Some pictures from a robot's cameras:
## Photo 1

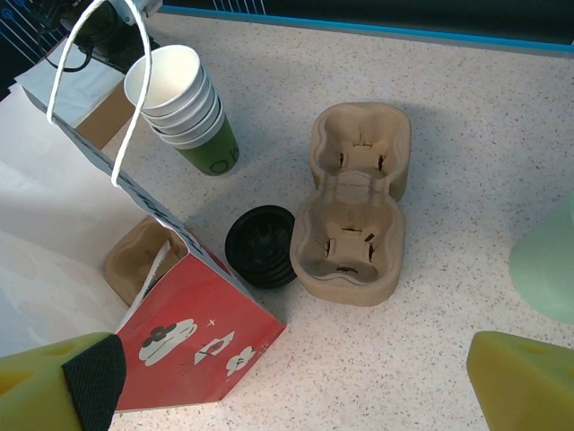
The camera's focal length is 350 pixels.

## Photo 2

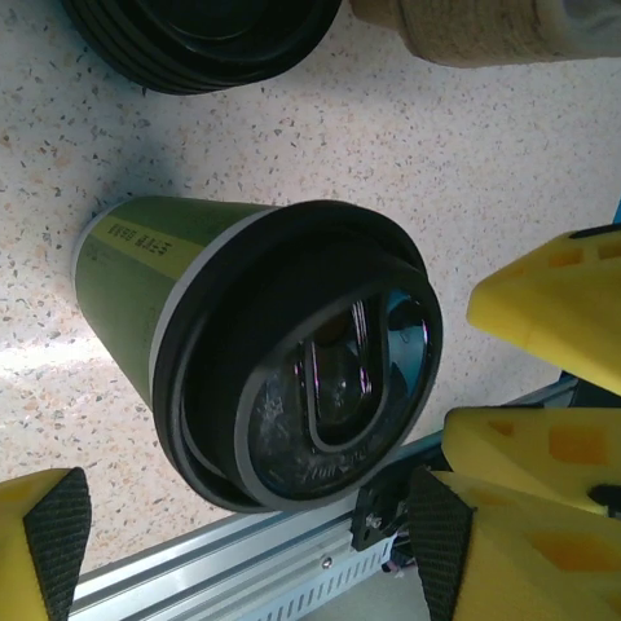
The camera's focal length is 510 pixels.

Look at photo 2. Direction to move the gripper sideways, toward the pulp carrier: right.
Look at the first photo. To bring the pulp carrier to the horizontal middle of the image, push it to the right.
